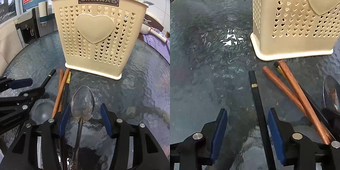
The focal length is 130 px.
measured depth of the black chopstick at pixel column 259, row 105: 13.9 cm
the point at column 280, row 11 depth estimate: 11.3 cm
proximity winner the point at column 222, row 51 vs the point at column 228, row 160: The point at column 228, row 160
